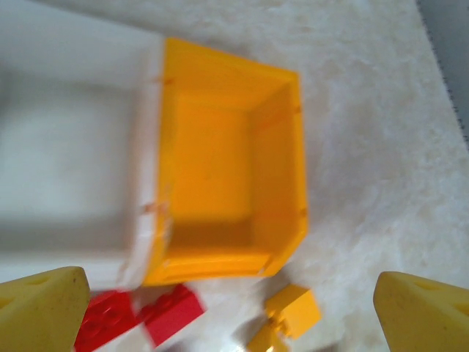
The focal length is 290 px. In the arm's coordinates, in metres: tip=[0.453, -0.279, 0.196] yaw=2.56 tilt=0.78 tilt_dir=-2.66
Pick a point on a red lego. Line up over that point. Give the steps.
Red lego: pixel (176, 308)
Going straight down, the gripper lands at: (157, 260)
Gap right in the image ≈ 0.024 m
Gap up in the image ≈ -0.040 m
Image right, in the arm's axes = (cos(yaw), sin(yaw)) = (cos(2.56), sin(2.56)) = (-0.836, 0.549)
Image up, in the arm's axes = (-sin(yaw), cos(yaw)) = (-0.549, -0.836)
Move = gap right × image right + gap up × image up = 0.024 × (-0.836, 0.549) + (-0.040) × (-0.549, -0.836) = (0.002, 0.047) m
New position = tip + move = (0.453, -0.279) + (0.002, 0.047) = (0.455, -0.232) m
Distance to move = √(0.002² + 0.047²) = 0.047 m
Lined up before moving (within 0.02 m)? 0.047 ≥ 0.02, so no
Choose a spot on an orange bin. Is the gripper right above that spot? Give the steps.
Orange bin: pixel (231, 208)
Going straight down, the gripper lands at: (157, 260)
Gap right in the image ≈ 0.083 m
Gap up in the image ≈ 0.045 m
Image right, in the arm's axes = (cos(yaw), sin(yaw)) = (cos(2.56), sin(2.56)) = (-0.836, 0.549)
Image up, in the arm's axes = (-sin(yaw), cos(yaw)) = (-0.549, -0.836)
Move = gap right × image right + gap up × image up = 0.083 × (-0.836, 0.549) + 0.045 × (-0.549, -0.836) = (-0.094, 0.008) m
New position = tip + move = (0.453, -0.279) + (-0.094, 0.008) = (0.359, -0.271) m
Distance to move = √((-0.094)² + 0.008²) = 0.094 m
Lined up (within 0.02 m)? 0.094 ≥ 0.02, so no
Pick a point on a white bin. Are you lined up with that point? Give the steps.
White bin: pixel (80, 86)
Going straight down, the gripper lands at: (157, 260)
Gap right in the image ≈ -0.063 m
Gap up in the image ≈ 0.144 m
Image right, in the arm's axes = (cos(yaw), sin(yaw)) = (cos(2.56), sin(2.56)) = (-0.836, 0.549)
Image up, in the arm's axes = (-sin(yaw), cos(yaw)) = (-0.549, -0.836)
Move = gap right × image right + gap up × image up = -0.063 × (-0.836, 0.549) + 0.144 × (-0.549, -0.836) = (-0.026, -0.155) m
New position = tip + move = (0.453, -0.279) + (-0.026, -0.155) = (0.427, -0.434) m
Distance to move = √((-0.026)² + (-0.155)²) = 0.157 m
Lined up (within 0.02 m)? 0.157 ≥ 0.02, so no
